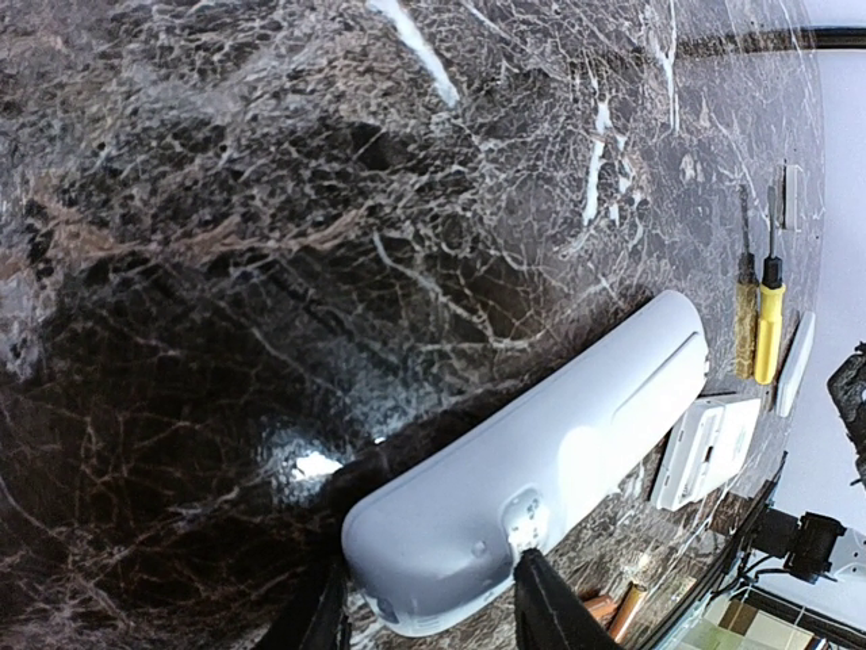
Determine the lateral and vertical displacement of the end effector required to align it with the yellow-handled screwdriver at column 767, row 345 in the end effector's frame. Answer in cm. Go 23.9 cm to the right and 3.2 cm down.
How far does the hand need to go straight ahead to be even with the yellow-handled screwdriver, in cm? 17.3 cm or so.
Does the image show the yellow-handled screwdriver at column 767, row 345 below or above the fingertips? In the image, the yellow-handled screwdriver at column 767, row 345 is above the fingertips.
